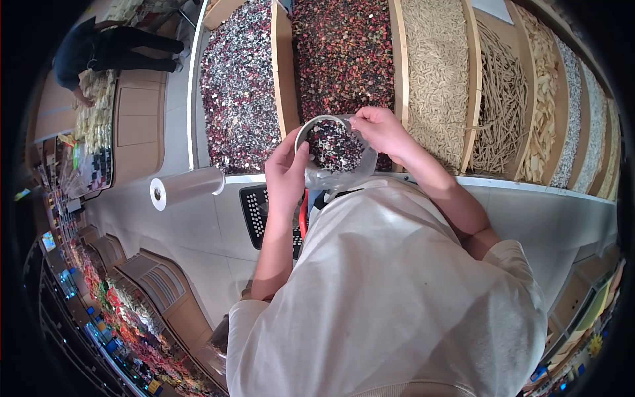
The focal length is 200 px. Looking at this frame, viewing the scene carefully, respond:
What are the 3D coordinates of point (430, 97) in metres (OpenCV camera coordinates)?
(0.258, -0.270, 0.394)

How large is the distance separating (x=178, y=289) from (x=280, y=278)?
243.0 centimetres

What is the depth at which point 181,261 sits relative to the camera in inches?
73.99

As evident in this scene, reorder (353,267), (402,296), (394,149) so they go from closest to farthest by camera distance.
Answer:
(402,296)
(353,267)
(394,149)

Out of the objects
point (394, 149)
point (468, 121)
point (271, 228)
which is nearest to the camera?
point (394, 149)

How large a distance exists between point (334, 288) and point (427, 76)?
1.599 feet

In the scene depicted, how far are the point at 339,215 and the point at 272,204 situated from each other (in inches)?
4.59

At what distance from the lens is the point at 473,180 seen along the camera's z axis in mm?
480

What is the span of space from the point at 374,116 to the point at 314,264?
0.275 m

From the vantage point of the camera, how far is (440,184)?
31.2 cm

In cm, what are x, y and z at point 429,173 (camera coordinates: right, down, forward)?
(17.8, -5.8, 31.1)

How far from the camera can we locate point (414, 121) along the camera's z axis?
464mm

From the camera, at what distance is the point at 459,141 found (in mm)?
446

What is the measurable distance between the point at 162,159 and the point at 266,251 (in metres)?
2.061

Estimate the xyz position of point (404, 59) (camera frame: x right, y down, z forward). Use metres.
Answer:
(0.175, -0.324, 0.332)

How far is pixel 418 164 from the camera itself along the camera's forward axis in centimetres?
31.2

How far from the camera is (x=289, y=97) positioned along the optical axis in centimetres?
48.3

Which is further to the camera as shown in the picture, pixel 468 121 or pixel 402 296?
pixel 468 121

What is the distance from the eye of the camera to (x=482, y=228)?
12.17 inches

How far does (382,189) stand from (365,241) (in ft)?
0.371

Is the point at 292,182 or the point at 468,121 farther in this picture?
the point at 468,121

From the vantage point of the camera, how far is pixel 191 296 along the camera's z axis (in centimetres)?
200.9

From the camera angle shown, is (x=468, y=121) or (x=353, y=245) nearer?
(x=353, y=245)
